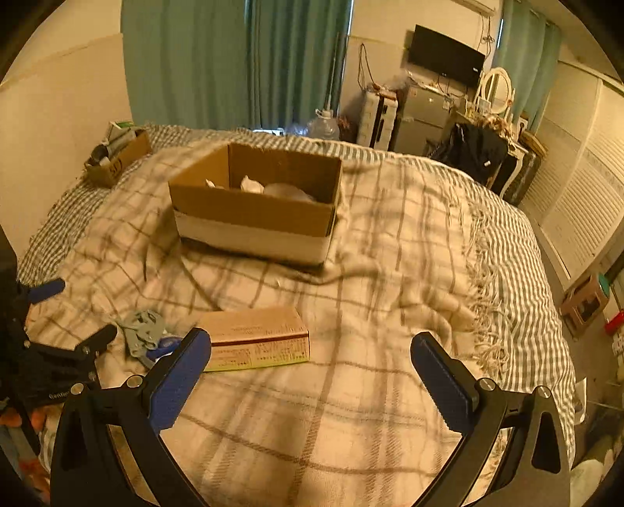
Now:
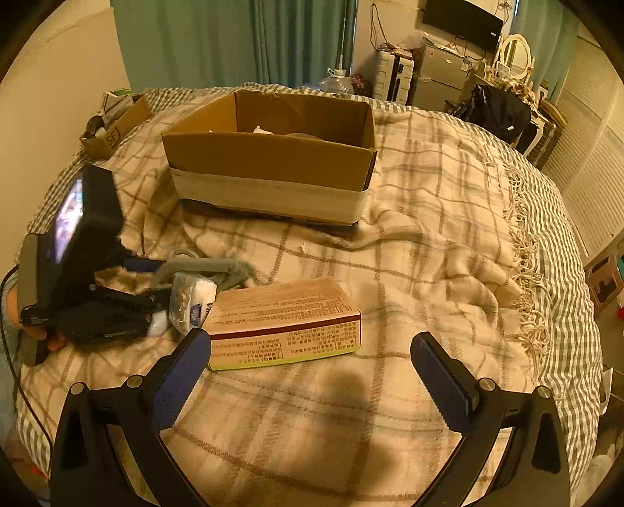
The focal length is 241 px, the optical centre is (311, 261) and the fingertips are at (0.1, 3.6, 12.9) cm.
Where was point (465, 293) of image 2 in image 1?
[418, 319]
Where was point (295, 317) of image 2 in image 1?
[261, 333]
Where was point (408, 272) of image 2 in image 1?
[365, 302]
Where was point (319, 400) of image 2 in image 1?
[283, 391]
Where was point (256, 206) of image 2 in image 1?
[242, 247]
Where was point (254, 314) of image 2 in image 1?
[231, 330]
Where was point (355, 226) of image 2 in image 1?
[321, 265]
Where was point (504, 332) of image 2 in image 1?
[457, 352]
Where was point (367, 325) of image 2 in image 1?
[325, 341]
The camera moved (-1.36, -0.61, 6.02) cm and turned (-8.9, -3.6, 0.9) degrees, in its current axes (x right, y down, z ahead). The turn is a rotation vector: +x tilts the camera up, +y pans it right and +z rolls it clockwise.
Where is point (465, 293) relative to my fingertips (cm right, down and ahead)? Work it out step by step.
Same point in image 1: (418, 319)
Lens distortion: too large to triangulate
Depth by eye ≈ 23.9 cm
Right of the camera ≈ 18.0 cm
Down from the camera ≈ 3.8 cm
From the fingertips = (right, down, depth) - fingertips = (18.0, 3.8, 23.9) - (0.1, 3.6, 12.9) = (17.9, 0.2, 11.0) cm
Between the fingers? no
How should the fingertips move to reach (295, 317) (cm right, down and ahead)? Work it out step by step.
Same point in image 1: (261, 333)
Lens distortion: too large to triangulate
Depth by eye ≈ 14.8 cm
Right of the camera = (x - centre x) × depth / focal length = (295 - 311) × 14.8 / 241 = -1.0 cm
Down from the camera = (y - centre y) × depth / focal length = (317 - 261) × 14.8 / 241 = 3.4 cm
From the fingertips = (right, down, depth) - fingertips = (-1.0, 3.4, 14.8) - (0.1, 3.6, 12.9) = (-1.1, -0.2, 1.9) cm
Between the fingers? no
